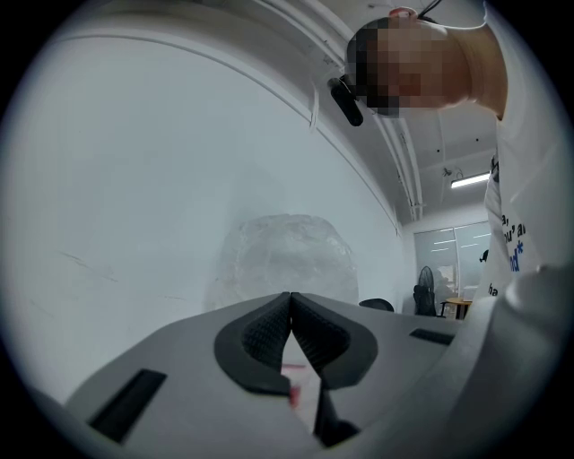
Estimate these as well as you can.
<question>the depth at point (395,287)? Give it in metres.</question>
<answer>1.565 metres.</answer>
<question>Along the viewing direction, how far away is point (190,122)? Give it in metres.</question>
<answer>0.295 metres.</answer>
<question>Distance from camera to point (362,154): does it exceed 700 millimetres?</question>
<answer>Yes.</answer>
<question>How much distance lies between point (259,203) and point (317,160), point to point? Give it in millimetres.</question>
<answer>460 millimetres.</answer>
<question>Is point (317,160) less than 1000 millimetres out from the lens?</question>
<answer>Yes.</answer>
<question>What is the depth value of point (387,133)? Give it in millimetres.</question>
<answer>1097 millimetres.</answer>
